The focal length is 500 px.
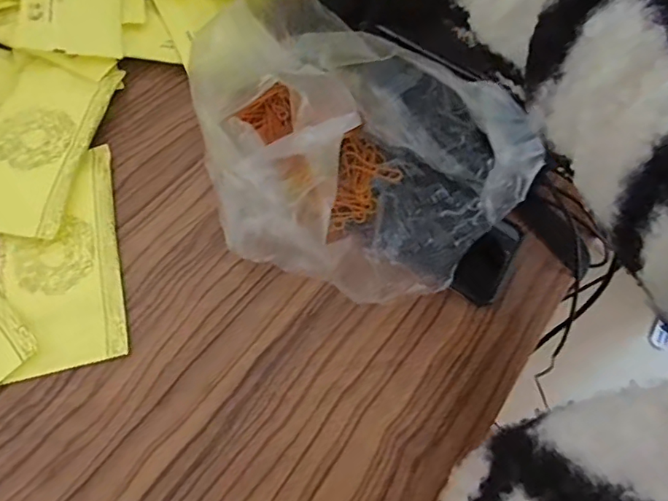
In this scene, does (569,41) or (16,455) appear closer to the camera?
(569,41)

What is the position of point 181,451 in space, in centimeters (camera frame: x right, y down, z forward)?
(-9.9, 12.7, 33.2)

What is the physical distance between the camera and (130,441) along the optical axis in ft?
1.08

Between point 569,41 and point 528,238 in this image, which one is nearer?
point 569,41

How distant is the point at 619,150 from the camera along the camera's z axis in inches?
8.61

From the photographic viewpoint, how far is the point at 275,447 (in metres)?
0.34

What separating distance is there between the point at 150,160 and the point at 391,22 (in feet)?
0.80

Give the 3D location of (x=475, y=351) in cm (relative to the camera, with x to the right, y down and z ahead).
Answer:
(10.1, 7.1, 37.3)

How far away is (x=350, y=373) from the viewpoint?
363 millimetres

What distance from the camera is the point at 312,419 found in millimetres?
349

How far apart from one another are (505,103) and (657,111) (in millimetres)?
79

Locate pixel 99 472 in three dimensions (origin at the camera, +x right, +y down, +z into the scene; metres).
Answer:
(-0.146, 0.135, 0.319)

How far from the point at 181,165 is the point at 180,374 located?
0.17m

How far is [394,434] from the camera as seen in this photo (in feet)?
1.14

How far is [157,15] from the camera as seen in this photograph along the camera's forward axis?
0.45 meters

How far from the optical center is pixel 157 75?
0.44 metres

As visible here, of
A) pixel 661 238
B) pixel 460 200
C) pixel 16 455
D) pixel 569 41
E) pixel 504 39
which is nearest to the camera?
pixel 661 238

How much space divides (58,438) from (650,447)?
0.32 m

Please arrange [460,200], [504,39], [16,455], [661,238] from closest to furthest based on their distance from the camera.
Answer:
1. [661,238]
2. [504,39]
3. [16,455]
4. [460,200]

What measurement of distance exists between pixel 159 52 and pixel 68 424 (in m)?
0.31

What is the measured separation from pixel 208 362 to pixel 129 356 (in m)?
0.05

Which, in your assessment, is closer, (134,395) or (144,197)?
(134,395)

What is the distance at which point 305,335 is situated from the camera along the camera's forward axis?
0.37 metres
